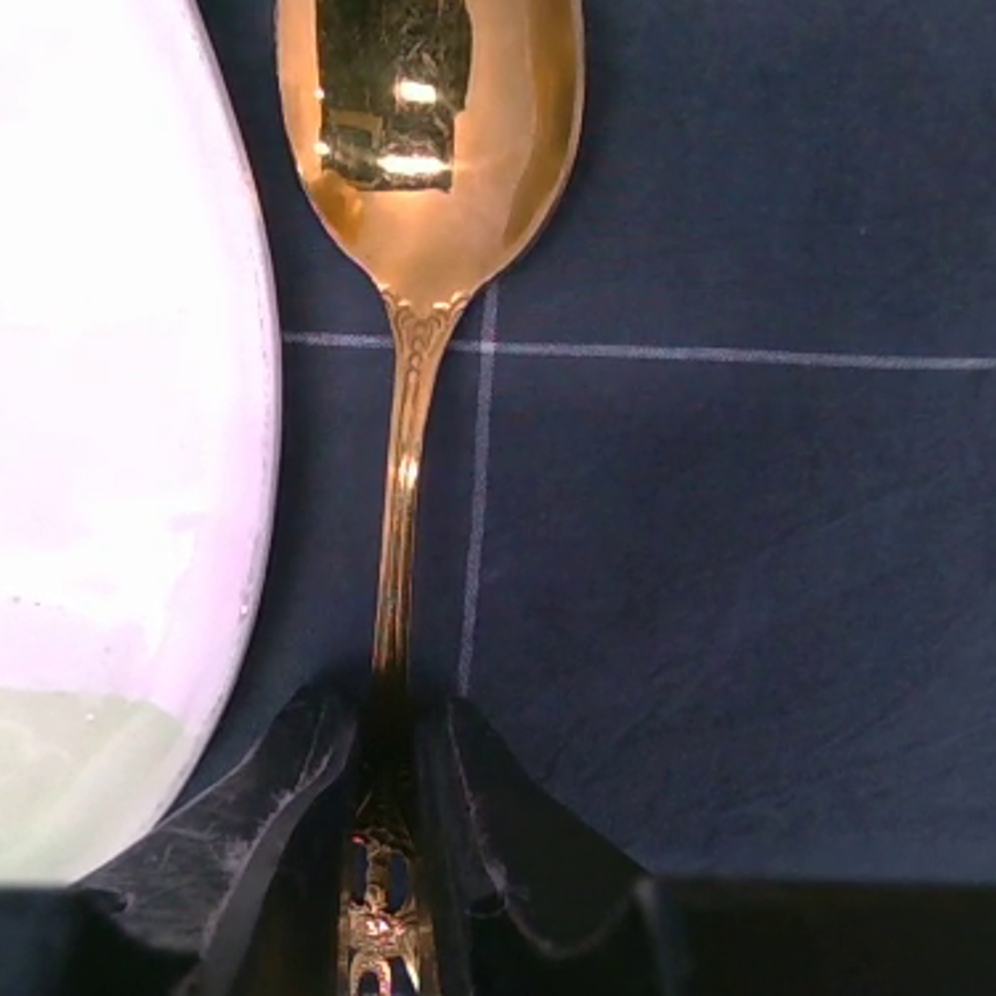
If the gripper moves 42 mm in the direction it points, is it still short of the gold spoon located at <431, 70>, or not? Write 1 for yes and 0 for no.
0

What lateral correction lines the TCP up with the gold spoon located at <431, 70> (mm)? Positive means right.
+5

